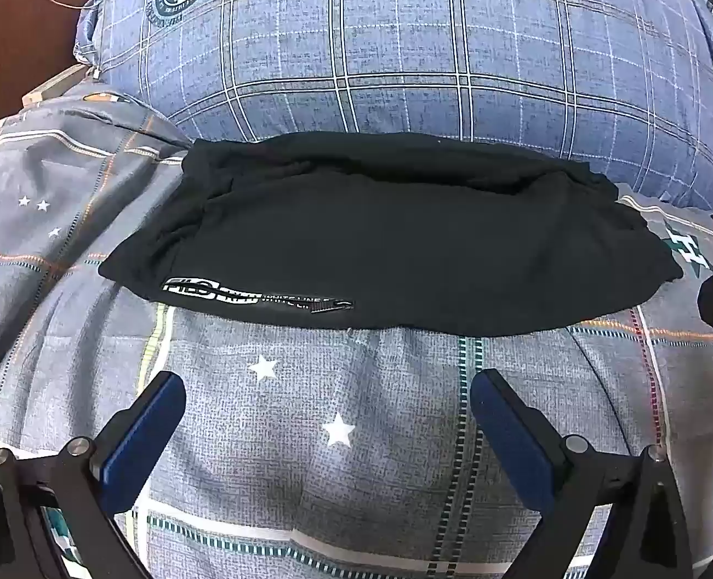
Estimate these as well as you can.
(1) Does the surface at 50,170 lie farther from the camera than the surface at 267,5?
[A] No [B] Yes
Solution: [A]
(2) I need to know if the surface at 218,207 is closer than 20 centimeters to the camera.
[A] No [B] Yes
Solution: [A]
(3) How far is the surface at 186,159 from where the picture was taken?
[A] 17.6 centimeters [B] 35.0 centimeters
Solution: [B]
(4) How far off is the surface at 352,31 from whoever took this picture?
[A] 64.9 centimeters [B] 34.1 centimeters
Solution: [B]
